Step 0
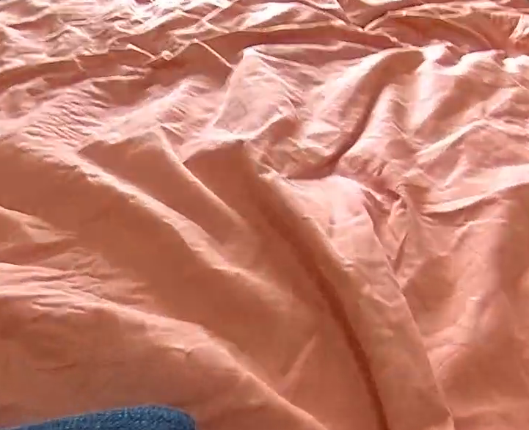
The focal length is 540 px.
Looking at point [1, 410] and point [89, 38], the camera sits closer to point [1, 410].
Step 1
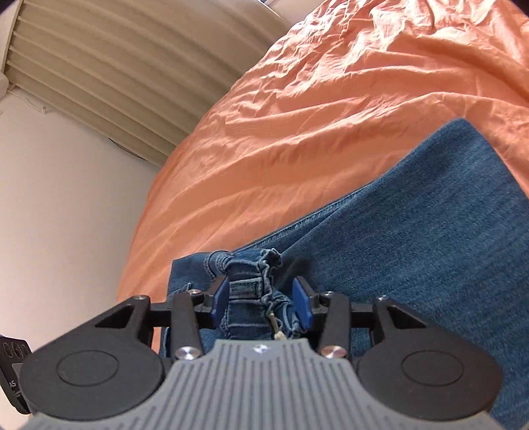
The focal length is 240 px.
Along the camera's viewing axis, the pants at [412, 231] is 152 mm out.
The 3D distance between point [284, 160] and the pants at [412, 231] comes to 198 mm.
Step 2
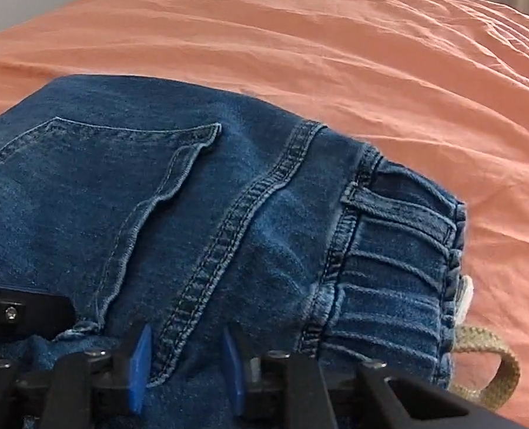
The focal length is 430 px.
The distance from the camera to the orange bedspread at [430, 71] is 389 mm.
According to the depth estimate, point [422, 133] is 305 mm from the camera.
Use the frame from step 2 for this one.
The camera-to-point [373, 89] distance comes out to 356 mm.
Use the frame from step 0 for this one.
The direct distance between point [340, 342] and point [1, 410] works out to 143 mm.
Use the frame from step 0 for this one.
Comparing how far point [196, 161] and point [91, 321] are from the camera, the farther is point [196, 161].
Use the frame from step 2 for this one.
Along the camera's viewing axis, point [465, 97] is 352 mm out.
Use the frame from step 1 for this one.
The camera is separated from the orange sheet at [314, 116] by 310 mm.
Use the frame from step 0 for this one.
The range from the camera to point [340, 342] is 224 mm.
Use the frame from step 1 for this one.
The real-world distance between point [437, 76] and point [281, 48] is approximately 592 mm.
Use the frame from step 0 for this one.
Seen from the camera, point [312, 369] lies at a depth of 213 mm.
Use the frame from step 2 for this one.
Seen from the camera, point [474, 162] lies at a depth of 282 mm.
